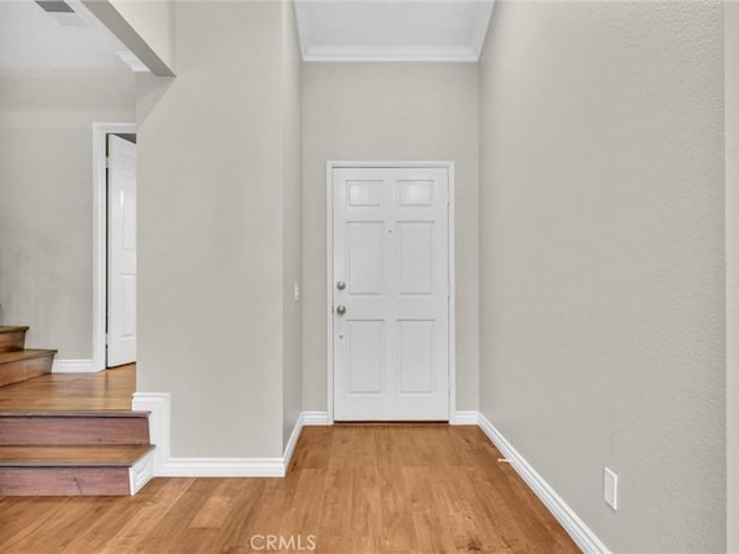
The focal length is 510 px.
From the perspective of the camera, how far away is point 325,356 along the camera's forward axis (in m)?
4.05

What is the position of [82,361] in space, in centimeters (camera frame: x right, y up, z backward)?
(-241, -71, -427)

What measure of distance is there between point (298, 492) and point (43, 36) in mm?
3963

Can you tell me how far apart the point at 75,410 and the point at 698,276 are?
9.93 feet

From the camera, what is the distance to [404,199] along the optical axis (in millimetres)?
4098

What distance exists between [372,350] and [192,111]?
2.18 m

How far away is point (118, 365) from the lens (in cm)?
448

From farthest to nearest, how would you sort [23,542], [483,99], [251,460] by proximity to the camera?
[483,99] → [251,460] → [23,542]

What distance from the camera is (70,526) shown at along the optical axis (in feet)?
7.49

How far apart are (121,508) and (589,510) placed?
2126 millimetres

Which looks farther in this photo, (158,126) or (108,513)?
(158,126)

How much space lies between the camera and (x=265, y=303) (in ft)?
9.62

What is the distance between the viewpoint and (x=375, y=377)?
13.4 feet

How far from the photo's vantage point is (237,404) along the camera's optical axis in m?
2.91

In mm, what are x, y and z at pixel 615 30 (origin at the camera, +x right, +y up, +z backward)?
(850, 853, -1789)

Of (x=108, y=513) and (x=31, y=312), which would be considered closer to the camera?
(x=108, y=513)

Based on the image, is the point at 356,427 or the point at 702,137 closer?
the point at 702,137

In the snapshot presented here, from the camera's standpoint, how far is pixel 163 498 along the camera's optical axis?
258 cm

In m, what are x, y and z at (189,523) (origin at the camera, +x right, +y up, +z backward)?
(-0.81, -1.12, -2.31)

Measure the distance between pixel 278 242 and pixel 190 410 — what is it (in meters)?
1.08

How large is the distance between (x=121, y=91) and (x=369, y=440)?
11.5ft

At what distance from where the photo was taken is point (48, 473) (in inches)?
103

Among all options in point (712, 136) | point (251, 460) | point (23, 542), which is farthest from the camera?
point (251, 460)
